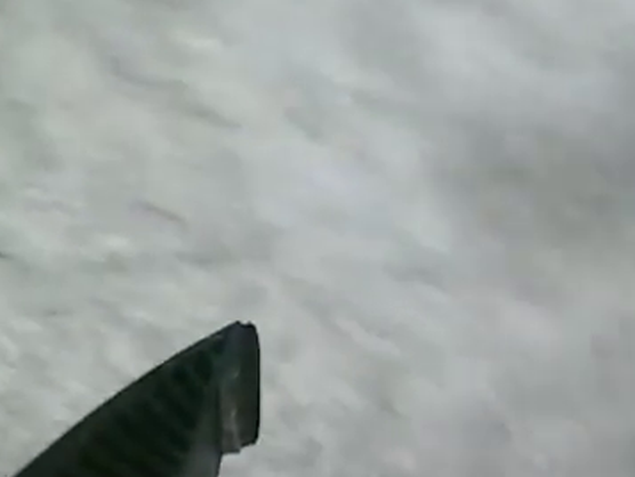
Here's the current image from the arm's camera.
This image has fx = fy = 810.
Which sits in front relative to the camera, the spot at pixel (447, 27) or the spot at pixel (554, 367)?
The spot at pixel (447, 27).
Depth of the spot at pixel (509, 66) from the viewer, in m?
Roughly 0.162m.
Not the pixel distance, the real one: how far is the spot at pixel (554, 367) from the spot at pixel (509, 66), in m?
Roughly 0.081m.
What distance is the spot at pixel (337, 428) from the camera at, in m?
Roughly 0.219m.
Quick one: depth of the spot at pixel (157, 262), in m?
Roughly 0.193m.
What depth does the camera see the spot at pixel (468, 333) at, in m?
Roughly 0.199m.
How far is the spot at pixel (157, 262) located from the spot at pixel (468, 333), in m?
Roughly 0.078m.
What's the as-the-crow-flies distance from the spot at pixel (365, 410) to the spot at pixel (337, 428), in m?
Roughly 0.010m.
